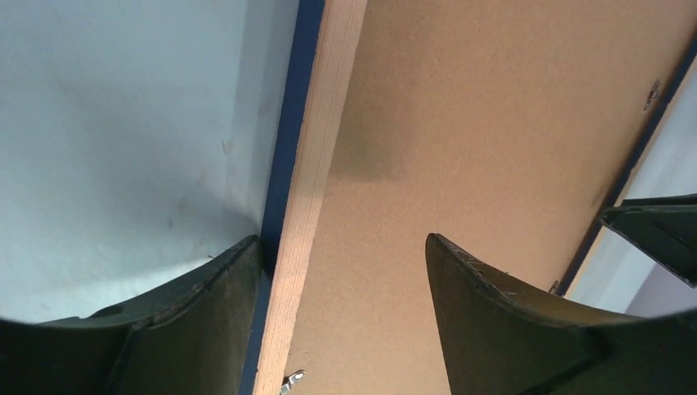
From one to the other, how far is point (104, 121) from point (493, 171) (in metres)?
0.199

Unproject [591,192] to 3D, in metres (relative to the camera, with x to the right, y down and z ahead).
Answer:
(0.221, -0.006, 0.321)

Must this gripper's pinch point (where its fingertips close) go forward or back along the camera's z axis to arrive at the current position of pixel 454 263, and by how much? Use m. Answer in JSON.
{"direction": "back", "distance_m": 0.047}

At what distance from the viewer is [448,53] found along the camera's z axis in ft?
0.522

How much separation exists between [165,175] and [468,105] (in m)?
0.144

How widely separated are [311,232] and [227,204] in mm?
36

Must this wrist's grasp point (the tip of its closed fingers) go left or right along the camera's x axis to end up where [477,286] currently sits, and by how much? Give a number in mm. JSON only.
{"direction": "right", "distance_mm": 33}

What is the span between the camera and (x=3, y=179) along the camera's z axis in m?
0.096

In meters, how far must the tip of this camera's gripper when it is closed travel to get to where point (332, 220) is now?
0.016

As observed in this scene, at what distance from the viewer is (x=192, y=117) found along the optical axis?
0.115 metres

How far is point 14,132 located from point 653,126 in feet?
1.459

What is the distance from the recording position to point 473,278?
9.1 cm

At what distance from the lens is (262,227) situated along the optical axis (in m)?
0.147

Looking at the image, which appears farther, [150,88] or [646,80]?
[646,80]

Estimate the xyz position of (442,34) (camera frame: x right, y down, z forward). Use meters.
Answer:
(0.040, -0.071, 0.153)

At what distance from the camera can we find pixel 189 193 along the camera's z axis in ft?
0.412

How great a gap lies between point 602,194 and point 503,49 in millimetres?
241

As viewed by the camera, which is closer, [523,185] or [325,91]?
[325,91]

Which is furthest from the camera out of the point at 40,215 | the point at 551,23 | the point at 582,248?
the point at 582,248

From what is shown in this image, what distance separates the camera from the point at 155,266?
0.131 metres

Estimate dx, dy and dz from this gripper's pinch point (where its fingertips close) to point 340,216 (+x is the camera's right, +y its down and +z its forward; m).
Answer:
(-0.003, -0.010, 0.014)

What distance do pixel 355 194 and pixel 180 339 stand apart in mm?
103

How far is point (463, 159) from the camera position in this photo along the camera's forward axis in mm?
197

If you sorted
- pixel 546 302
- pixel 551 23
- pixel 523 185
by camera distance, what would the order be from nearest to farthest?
pixel 546 302
pixel 551 23
pixel 523 185

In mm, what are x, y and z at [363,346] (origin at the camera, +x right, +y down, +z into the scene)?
(8, 91, 217)

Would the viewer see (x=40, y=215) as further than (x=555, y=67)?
No

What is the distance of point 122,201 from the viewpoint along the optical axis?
11.5 cm
